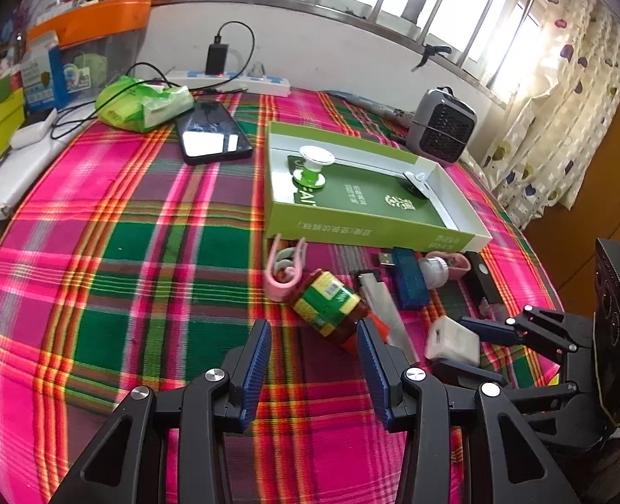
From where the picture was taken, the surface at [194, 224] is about 18.2 centimetres away.
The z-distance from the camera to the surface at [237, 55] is 45.0 centimetres.
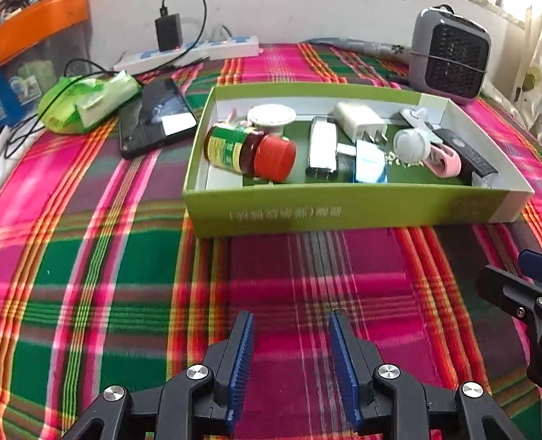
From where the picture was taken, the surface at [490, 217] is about 15.8 centimetres away.
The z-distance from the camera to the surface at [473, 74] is 27.4 centimetres.
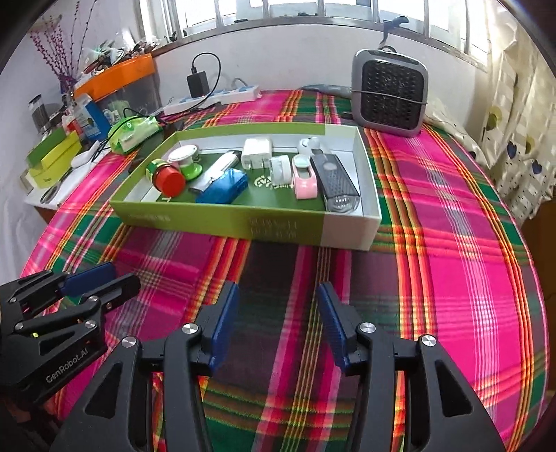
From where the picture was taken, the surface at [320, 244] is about 15.1 centimetres away.
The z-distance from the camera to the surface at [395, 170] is 20.9 centimetres.
